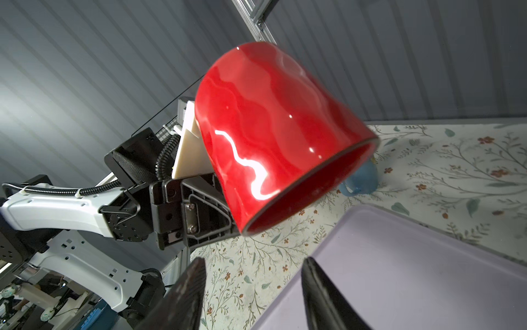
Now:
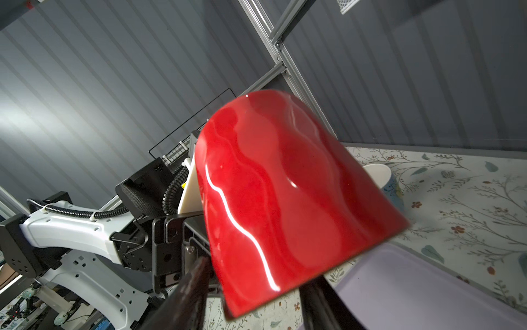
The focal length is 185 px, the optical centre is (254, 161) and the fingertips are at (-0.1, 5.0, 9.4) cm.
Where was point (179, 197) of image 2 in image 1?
[172, 163]
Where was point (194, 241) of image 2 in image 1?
[194, 197]
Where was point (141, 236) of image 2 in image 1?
[132, 206]
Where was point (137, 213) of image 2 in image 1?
[128, 183]
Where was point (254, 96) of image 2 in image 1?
[248, 48]
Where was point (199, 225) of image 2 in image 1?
[196, 183]
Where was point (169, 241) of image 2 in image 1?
[169, 201]
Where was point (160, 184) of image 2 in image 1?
[151, 153]
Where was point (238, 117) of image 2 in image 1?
[235, 66]
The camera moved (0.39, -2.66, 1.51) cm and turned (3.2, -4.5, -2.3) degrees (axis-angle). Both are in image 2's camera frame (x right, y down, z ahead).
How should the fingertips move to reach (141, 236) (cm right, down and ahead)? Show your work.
Match in image 1: (132, 206)
Lens distortion: small, but non-square pixels can throw off triangulation
Depth ≈ 26.0 cm
Right of the camera ≈ -15.7 cm
Down from the camera ≈ 9.9 cm
Offset = (right, down, depth) − fingertips = (-15.7, 9.9, 26.0) − (-0.1, 5.0, 9.4) = (-15.6, 4.9, 16.6) cm
Between the fingers? no
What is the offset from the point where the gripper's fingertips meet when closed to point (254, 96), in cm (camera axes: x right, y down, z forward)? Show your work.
Match in image 1: (248, 48)
Lens distortion: small, but non-square pixels can throw off triangulation
Depth ≈ 9.4 cm
Right of the camera ≈ 0.0 cm
Down from the camera ≈ -3.1 cm
Offset = (right, down, depth) − fingertips = (0.0, -3.1, 9.4) − (-0.1, 5.0, 9.4) = (0.1, -8.1, 0.0) cm
Between the fingers? no
